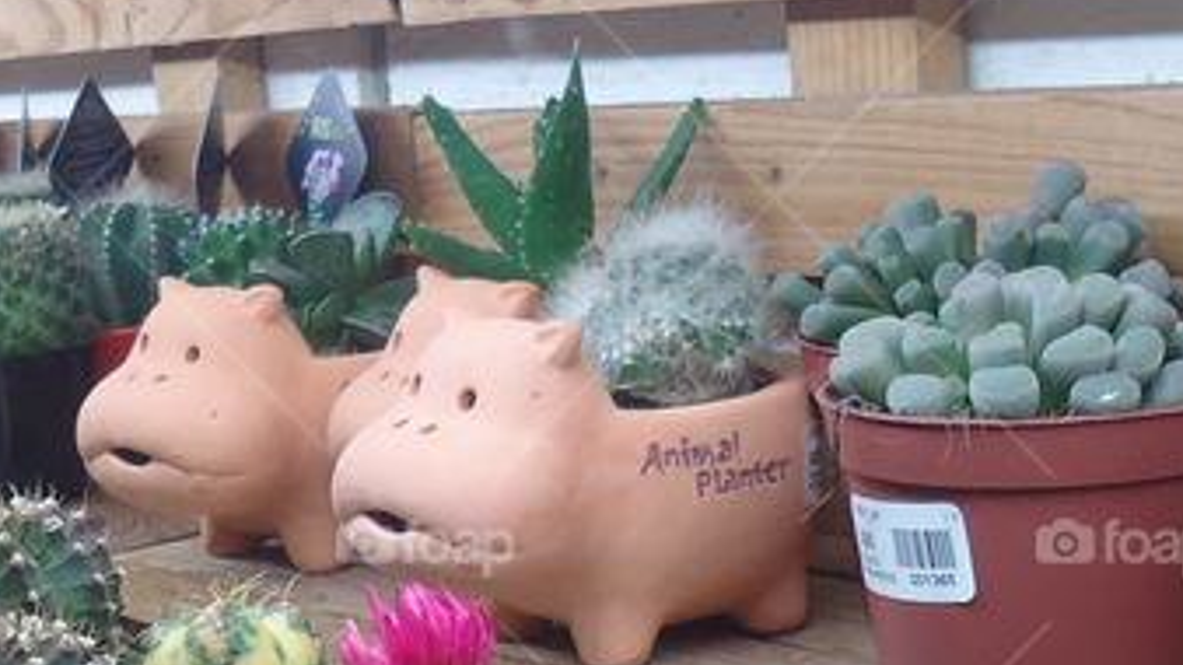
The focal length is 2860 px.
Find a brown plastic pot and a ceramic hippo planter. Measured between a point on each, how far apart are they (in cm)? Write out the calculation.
Brown plastic pot: pixel (1055, 558), depth ≈ 63.9 cm
Ceramic hippo planter: pixel (582, 495), depth ≈ 72.2 cm
Difference across the image ≈ 10.2 cm
Depth difference = 72.2 − 63.9 = 8.3 cm
Total distance = √(difference across the image² + depth difference²) = √(10.2² + 8.3²) = 13.2 cm
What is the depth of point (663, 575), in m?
0.743
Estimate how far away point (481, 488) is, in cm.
70.9
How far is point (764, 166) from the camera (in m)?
0.824
